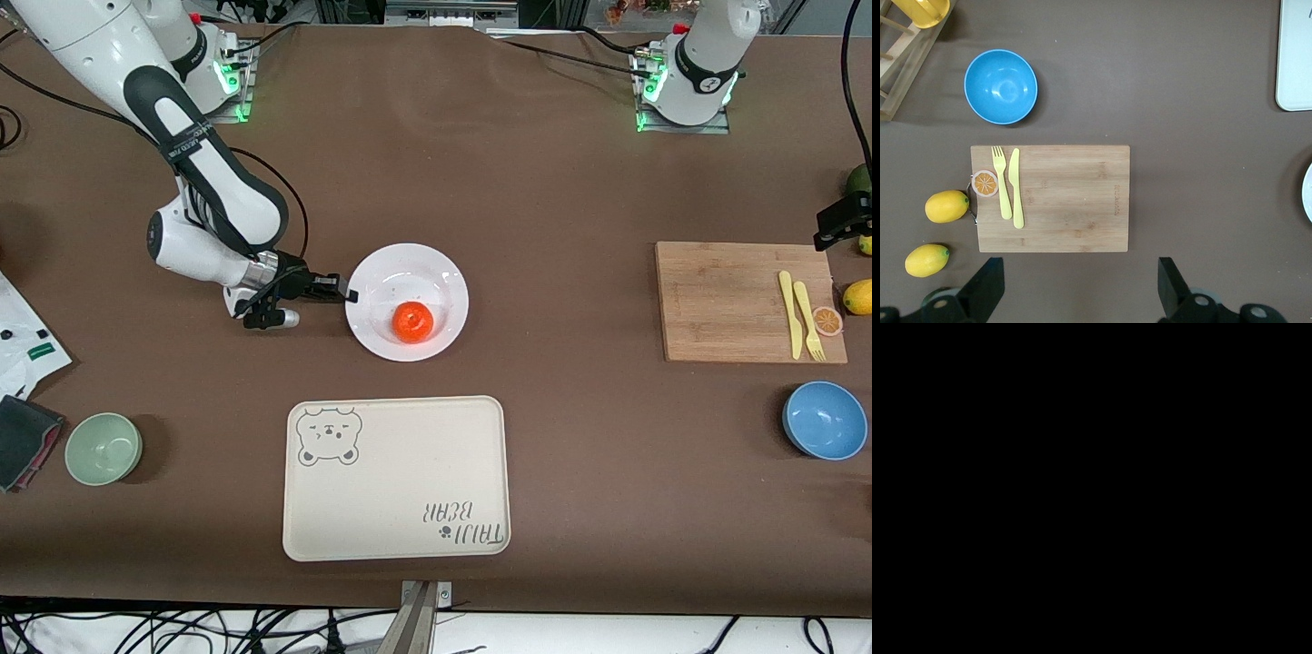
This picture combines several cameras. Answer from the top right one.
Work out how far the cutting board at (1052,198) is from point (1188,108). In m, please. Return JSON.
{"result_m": 0.342}
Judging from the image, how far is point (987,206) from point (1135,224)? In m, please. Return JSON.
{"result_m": 0.324}
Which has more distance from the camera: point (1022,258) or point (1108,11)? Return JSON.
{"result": "point (1022,258)"}
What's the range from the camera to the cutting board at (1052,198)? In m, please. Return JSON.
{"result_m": 0.557}
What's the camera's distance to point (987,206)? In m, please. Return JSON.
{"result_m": 0.556}
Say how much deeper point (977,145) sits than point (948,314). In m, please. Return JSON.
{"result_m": 0.451}
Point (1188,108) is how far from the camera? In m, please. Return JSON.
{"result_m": 0.542}
